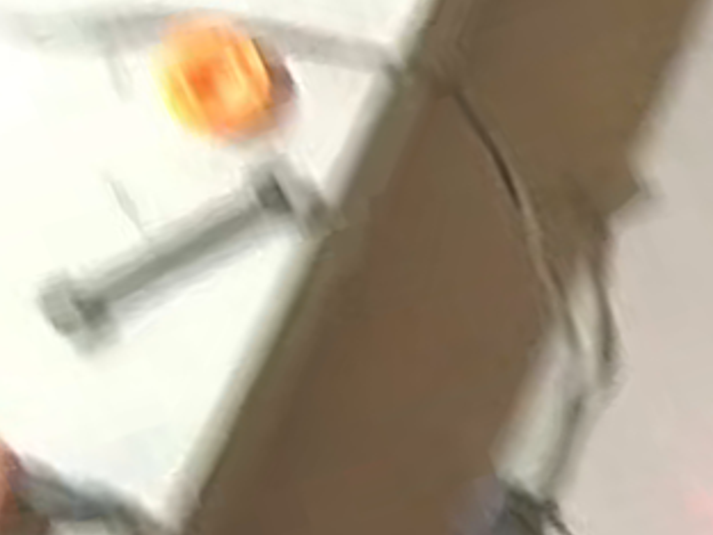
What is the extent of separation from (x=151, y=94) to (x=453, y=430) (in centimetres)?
32.1

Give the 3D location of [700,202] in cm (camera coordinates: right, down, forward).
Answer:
(19.6, -3.7, 103.6)

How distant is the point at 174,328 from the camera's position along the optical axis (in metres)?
0.893

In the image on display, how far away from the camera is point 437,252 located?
1.116 meters

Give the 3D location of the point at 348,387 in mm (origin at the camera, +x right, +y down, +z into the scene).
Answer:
(-5, 73, 1111)

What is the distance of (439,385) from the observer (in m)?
1.125

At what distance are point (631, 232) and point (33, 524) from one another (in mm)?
378

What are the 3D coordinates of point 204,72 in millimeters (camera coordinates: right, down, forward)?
(-76, -98, 931)

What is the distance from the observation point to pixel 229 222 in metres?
0.906

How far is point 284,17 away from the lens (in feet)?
3.223

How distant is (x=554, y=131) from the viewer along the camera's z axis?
1.019 metres

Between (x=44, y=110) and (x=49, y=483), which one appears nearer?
(x=49, y=483)

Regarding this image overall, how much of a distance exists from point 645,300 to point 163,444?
299 mm

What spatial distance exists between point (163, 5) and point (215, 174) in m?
0.113

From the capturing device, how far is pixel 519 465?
987 mm

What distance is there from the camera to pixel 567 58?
3.371 feet

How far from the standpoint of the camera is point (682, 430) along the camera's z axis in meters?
0.991

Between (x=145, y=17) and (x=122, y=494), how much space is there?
261 mm

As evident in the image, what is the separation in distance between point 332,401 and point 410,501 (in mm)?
80

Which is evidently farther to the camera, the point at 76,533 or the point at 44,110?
the point at 44,110
